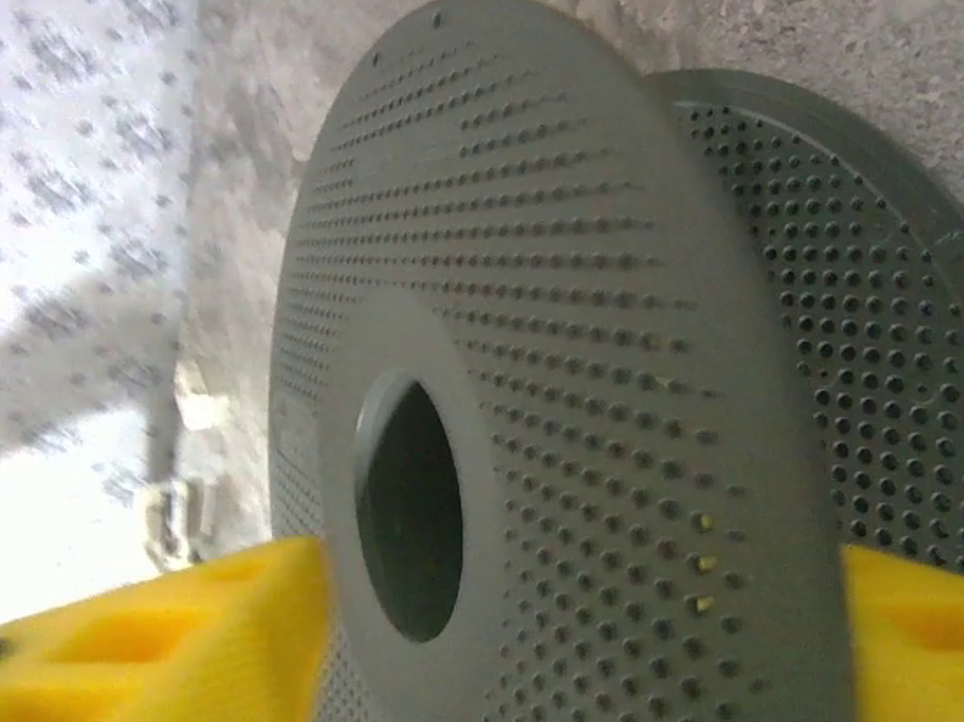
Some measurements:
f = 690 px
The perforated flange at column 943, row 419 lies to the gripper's right.
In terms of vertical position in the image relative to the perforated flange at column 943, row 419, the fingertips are further down.
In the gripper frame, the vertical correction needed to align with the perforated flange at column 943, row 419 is 7 millimeters up.
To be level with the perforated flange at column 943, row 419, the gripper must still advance 25 millimeters.
